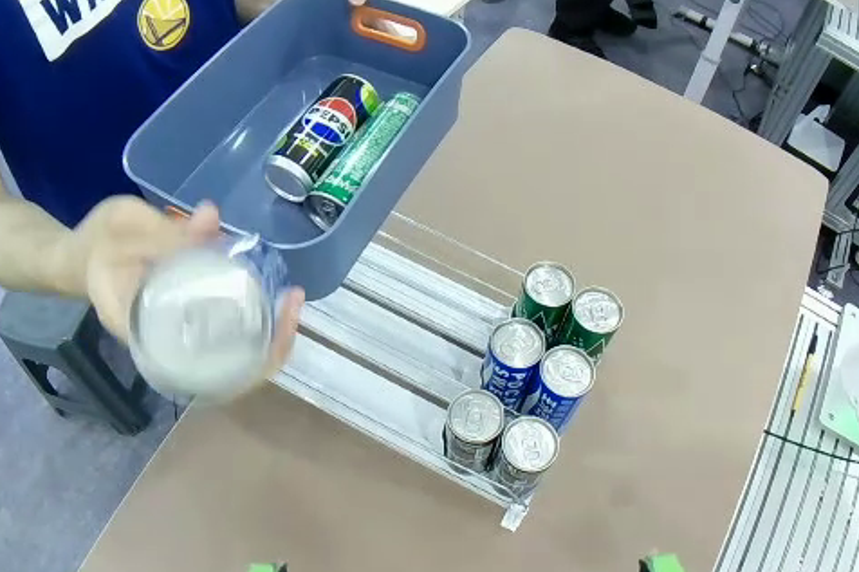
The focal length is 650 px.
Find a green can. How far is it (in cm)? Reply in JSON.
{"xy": [598, 311], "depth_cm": 61.7}
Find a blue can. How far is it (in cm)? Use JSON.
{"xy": [513, 354], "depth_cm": 58.9}
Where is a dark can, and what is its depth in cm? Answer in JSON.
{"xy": [341, 110], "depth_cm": 50.9}
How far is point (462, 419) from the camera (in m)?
0.578
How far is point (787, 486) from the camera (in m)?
0.849
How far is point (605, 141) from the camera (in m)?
0.903
